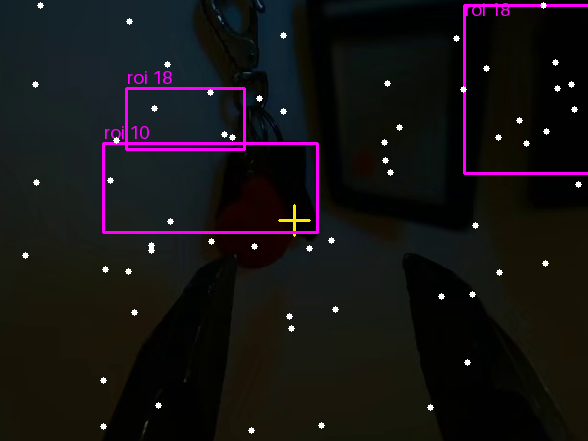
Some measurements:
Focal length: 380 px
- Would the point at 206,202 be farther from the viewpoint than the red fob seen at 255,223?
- Yes.
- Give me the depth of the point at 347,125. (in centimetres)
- 13.4 centimetres.
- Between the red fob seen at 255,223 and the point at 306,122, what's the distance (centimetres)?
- 4.3 centimetres.
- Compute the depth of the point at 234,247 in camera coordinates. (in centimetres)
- 15.3 centimetres.
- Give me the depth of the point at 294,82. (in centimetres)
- 13.9 centimetres.
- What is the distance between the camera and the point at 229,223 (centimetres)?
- 15.1 centimetres.
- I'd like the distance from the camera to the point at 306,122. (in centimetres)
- 14.5 centimetres.
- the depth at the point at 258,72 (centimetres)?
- 13.9 centimetres.
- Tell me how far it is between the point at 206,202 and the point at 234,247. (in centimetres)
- 2.9 centimetres.
